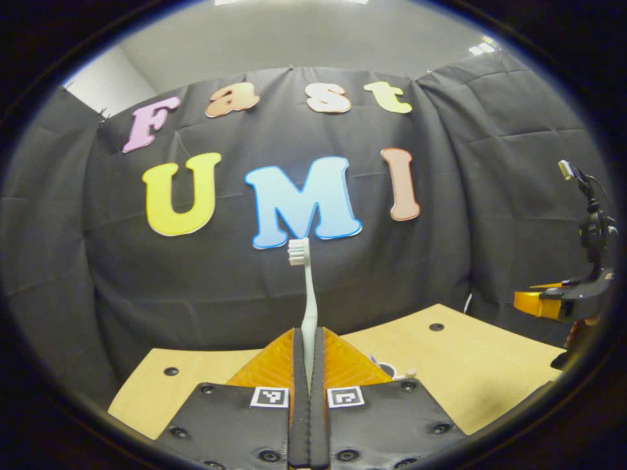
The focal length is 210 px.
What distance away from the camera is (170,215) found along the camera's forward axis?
26.79 inches

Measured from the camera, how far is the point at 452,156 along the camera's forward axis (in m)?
0.857

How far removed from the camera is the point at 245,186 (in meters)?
0.739

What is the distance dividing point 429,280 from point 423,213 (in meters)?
0.352

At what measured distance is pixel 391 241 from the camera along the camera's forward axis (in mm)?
828

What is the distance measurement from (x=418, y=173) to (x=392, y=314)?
2.462ft

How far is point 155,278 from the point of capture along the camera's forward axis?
656 mm

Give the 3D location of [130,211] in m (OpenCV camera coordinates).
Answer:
(-0.785, -0.129, 0.637)

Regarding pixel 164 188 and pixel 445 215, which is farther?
pixel 445 215

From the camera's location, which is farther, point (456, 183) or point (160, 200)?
point (456, 183)

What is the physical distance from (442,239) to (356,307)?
1.777ft

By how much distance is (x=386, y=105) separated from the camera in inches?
33.56

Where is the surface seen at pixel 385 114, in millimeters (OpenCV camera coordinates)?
(365, -696, 852)

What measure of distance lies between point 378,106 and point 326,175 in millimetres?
575

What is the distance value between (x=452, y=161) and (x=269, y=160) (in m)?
0.915

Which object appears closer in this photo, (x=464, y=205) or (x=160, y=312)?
(x=160, y=312)

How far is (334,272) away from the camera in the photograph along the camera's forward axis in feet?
2.520

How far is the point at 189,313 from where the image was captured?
679 millimetres

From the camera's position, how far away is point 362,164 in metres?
0.823

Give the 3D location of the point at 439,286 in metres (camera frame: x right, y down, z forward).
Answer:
(0.617, 0.277, 0.861)

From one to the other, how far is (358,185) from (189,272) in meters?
0.774
